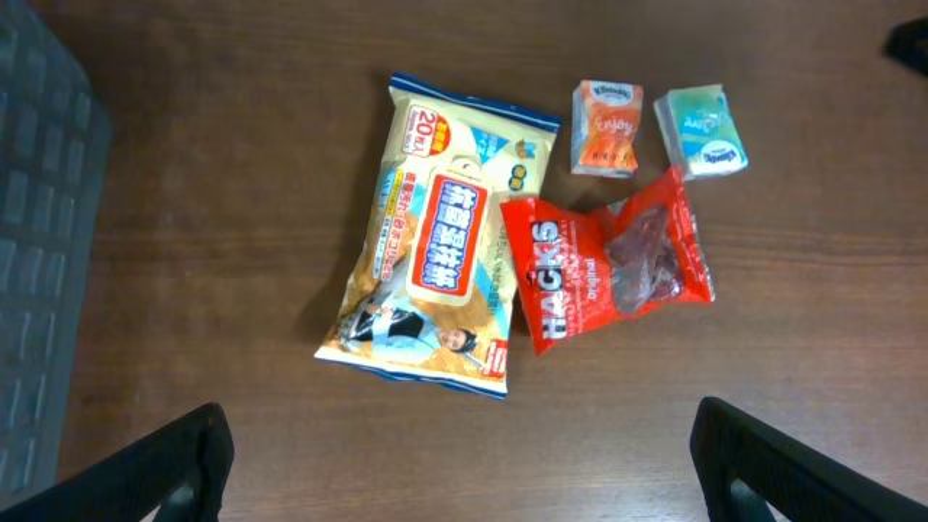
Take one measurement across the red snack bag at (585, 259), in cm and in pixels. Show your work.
Real size ≈ 12.6 cm
Edges: (518, 278), (695, 230)
Apparent size = √((695 - 518)² + (278 - 230)²) = 183 px
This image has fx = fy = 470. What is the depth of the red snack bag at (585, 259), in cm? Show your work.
Depth = focal length · real size / apparent size = 470 · 12.6 / 183 = 32.4 cm
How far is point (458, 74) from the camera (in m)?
0.396
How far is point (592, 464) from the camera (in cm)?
36.1
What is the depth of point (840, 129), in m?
0.440
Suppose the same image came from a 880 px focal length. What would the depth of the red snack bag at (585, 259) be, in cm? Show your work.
Depth = focal length · real size / apparent size = 880 · 12.6 / 183 = 60.6 cm
